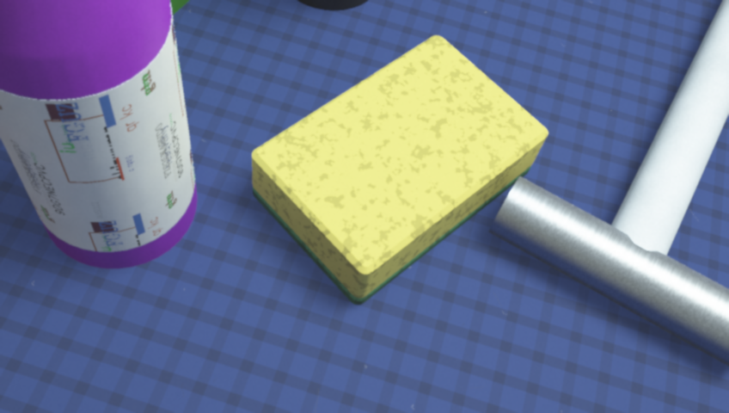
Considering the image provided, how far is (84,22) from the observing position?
0.20m

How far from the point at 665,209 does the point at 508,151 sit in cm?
6.9

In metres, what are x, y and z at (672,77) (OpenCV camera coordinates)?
(0.154, -0.064, 0.397)

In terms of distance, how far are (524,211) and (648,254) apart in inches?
1.99

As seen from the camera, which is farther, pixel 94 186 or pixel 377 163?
pixel 377 163

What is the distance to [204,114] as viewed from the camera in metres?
0.35

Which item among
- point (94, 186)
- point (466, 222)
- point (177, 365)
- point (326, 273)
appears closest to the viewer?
point (94, 186)

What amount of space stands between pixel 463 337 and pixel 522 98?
127 millimetres

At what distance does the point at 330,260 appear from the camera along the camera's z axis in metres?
0.31

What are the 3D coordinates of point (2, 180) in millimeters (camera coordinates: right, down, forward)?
(-149, -11, 328)

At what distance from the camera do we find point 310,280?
32.0 cm

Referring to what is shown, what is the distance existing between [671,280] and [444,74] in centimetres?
12.4

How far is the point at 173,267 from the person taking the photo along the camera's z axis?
1.038 feet

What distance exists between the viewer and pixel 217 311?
1.013 ft

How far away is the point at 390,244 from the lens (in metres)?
0.30

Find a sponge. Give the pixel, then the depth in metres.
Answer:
(395, 166), 0.314 metres

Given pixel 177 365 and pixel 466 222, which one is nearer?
pixel 177 365

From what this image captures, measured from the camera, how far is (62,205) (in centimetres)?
27.3
